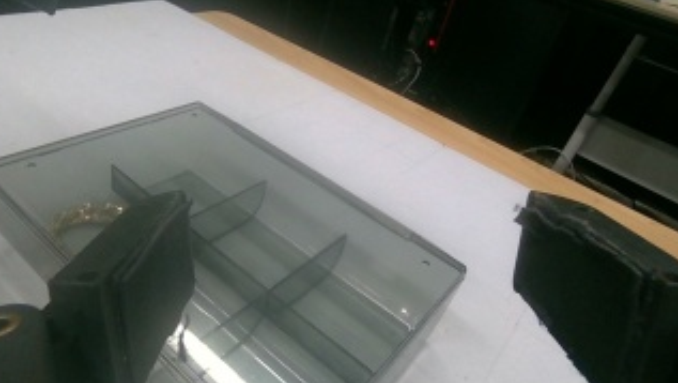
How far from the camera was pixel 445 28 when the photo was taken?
6.335 feet

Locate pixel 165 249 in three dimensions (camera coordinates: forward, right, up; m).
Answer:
(0.081, -0.031, -0.010)

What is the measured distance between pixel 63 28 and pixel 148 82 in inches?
5.31

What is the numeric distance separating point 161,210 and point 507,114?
5.550 feet

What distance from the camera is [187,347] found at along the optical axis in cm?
19.5

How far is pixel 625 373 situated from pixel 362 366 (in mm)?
122

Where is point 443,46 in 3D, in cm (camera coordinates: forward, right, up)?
(194.0, 42.7, 59.4)

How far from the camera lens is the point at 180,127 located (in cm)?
27.6

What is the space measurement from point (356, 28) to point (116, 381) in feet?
5.408

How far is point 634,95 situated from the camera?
1414 mm

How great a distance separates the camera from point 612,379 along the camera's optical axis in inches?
2.90

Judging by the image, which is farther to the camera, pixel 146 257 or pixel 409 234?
pixel 409 234

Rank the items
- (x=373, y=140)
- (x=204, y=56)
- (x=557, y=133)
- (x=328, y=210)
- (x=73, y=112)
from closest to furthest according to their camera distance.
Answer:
(x=328, y=210), (x=73, y=112), (x=373, y=140), (x=204, y=56), (x=557, y=133)

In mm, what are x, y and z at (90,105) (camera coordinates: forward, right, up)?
(339, -185, 64)

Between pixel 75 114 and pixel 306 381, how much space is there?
10.09 inches

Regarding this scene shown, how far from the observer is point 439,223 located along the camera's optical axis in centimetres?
31.4

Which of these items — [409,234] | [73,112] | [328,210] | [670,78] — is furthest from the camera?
[670,78]

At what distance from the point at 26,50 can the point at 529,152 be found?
156.8 cm

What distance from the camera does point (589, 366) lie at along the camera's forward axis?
79 mm

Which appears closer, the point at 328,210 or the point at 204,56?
the point at 328,210

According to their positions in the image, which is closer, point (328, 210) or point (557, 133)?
point (328, 210)

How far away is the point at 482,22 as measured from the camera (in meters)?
1.739

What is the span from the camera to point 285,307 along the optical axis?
0.201 m
